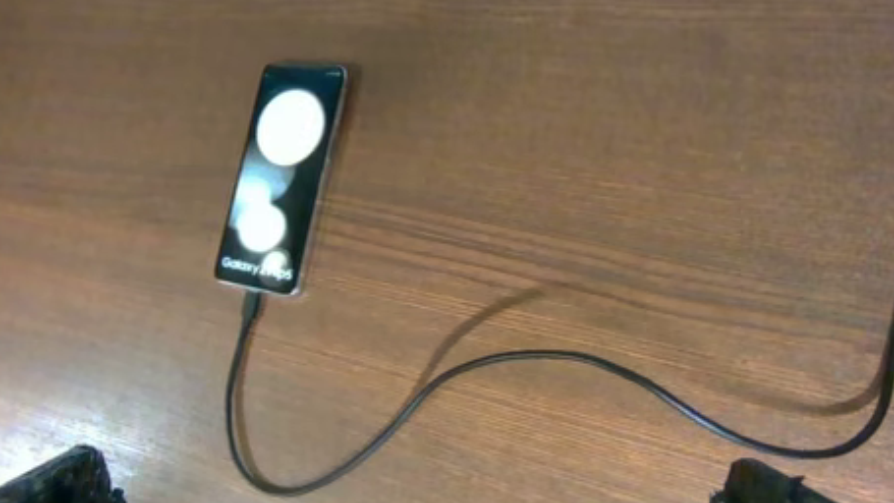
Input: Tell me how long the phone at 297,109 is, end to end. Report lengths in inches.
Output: 6.5
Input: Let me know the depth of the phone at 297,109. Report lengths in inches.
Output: 18.0
